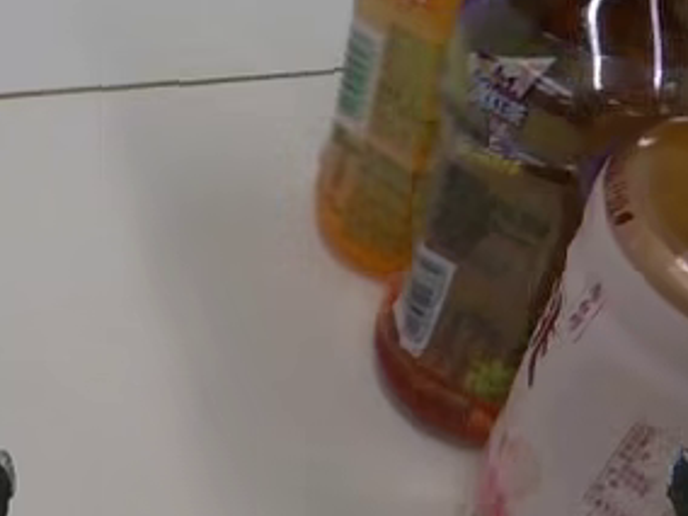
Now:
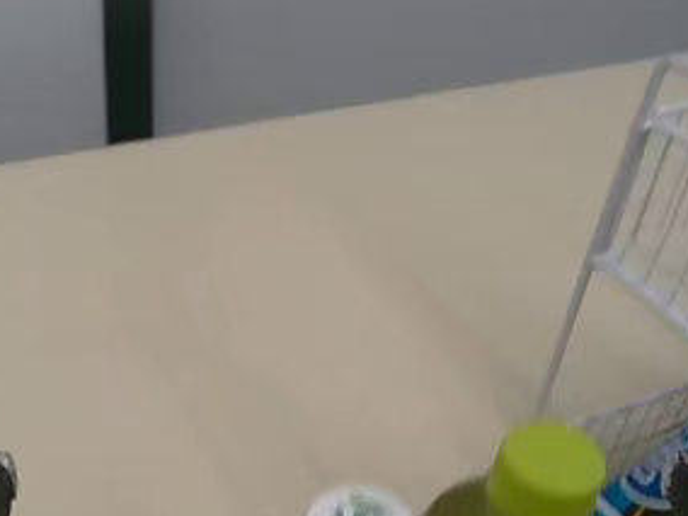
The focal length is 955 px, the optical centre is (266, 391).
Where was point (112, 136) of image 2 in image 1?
out of view
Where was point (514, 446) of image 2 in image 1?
out of view
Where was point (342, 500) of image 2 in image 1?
out of view
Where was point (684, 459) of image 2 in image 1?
on the gripper
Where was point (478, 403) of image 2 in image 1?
out of view
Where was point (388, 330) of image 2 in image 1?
out of view
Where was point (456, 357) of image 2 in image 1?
out of view
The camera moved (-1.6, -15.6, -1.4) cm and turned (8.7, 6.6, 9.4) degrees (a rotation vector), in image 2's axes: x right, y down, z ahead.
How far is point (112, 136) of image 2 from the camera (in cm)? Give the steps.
In image 1: out of view, so can't triangulate
Depth by eye ≈ 84.8 cm
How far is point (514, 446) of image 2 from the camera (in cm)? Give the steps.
In image 1: out of view, so can't triangulate
Depth by eye ≈ 25.8 cm
